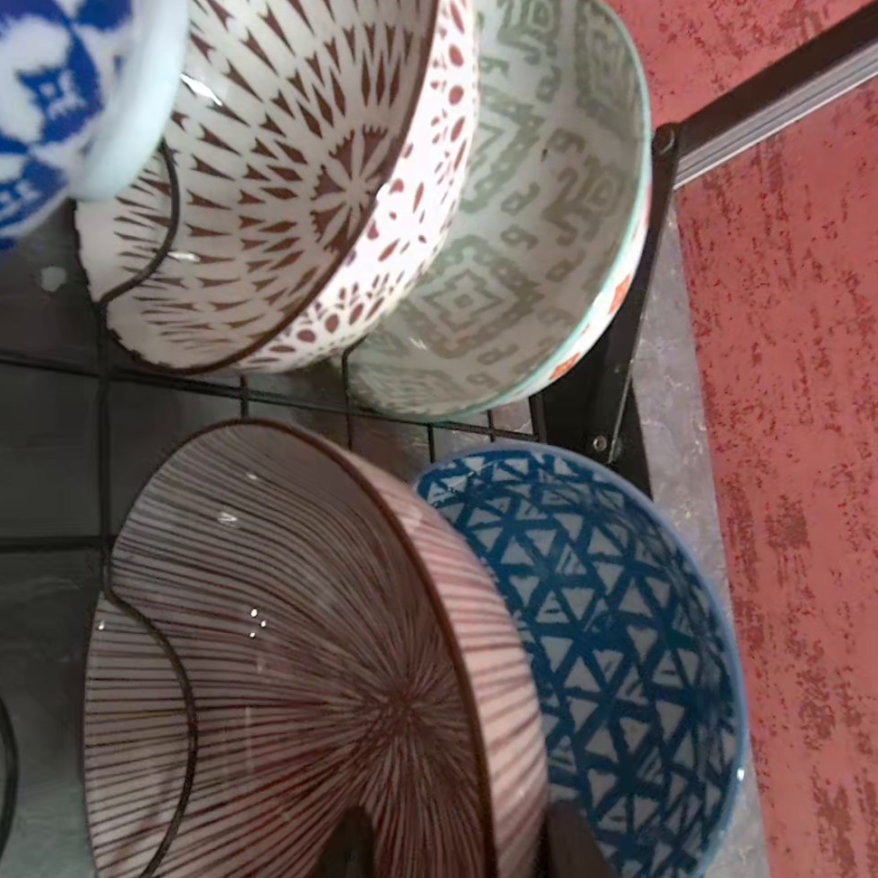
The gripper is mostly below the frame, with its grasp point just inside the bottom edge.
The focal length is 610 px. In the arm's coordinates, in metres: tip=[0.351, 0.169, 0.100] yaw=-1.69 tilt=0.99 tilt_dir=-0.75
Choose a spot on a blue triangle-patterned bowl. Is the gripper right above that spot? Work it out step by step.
Blue triangle-patterned bowl: at (617, 644)
Where the gripper would land: (254, 790)
Offset right in the image ~ 0.070 m
Offset up in the image ~ 0.031 m
Image right, in the arm's axes = (cos(yaw), sin(yaw)) = (cos(-1.69), sin(-1.69)) = (-0.119, -0.993)
Image up, in the arm's axes = (-sin(yaw), cos(yaw)) = (0.993, -0.119)
Move = offset right * image right + offset up * image up = 0.070 * (-0.119, -0.993) + 0.031 * (0.993, -0.119) = (0.022, -0.073) m
Goal = tip + move = (0.351, 0.169) + (0.022, -0.073) = (0.373, 0.096) m
Length of the move = sqrt(0.022**2 + (-0.073)**2) = 0.076 m
Lined up (within 0.02 m)? 0.076 >= 0.02, so no
